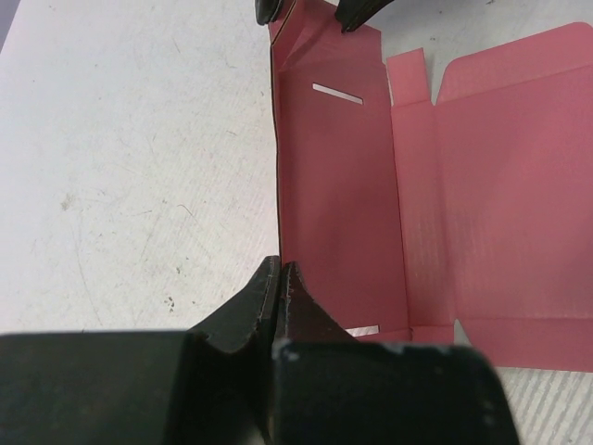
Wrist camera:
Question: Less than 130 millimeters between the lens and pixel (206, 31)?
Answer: No

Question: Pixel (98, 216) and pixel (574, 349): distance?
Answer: Approx. 352 millimeters

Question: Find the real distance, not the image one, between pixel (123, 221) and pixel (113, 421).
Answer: Approx. 313 millimeters

